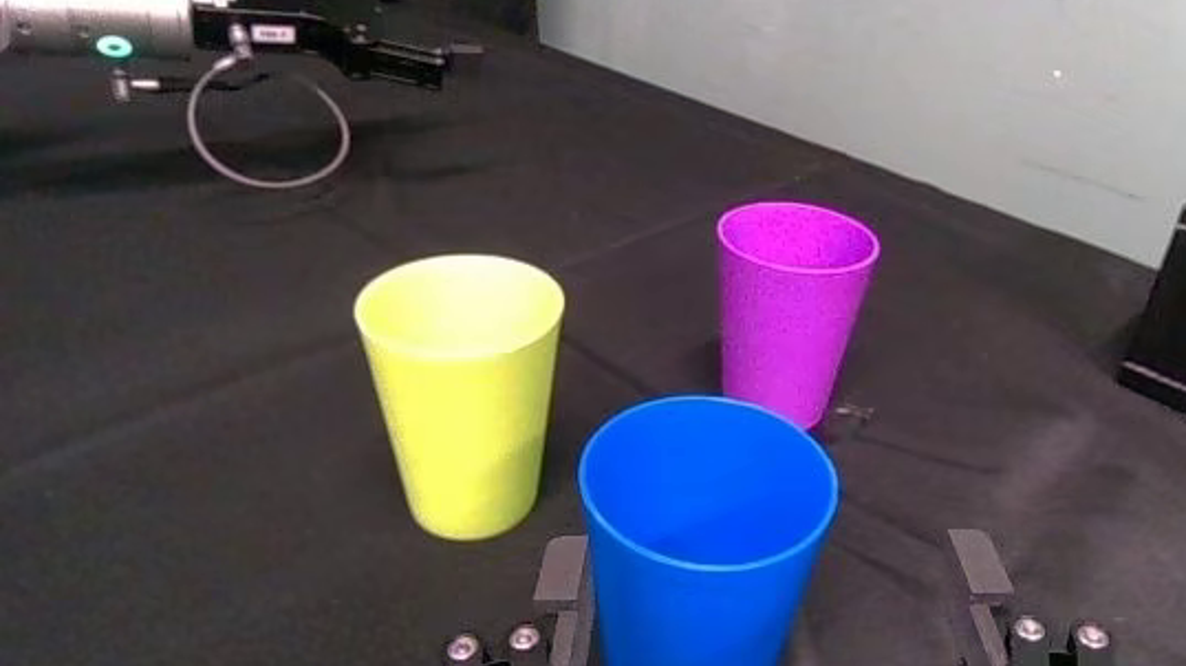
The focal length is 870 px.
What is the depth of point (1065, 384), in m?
0.414
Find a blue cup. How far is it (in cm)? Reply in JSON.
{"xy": [708, 492], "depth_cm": 24.5}
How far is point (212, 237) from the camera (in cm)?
46.8
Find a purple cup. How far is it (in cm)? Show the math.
Pixel: (805, 281)
Edges: (720, 286), (851, 329)
Apparent size = sqrt((851 - 720)**2 + (329 - 286)**2) = 138 px
Actual size ~ 5.4 cm
Distance = focal length * actual size / apparent size = 870 * 5.4 / 138 = 34.0 cm
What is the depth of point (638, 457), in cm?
23.2
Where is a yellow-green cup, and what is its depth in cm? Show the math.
Pixel: (457, 331)
Edges: (459, 256), (459, 539)
Apparent size = 539 - 256 = 283 px
Actual size ~ 9.5 cm
Distance = focal length * actual size / apparent size = 870 * 9.5 / 283 = 29.2 cm
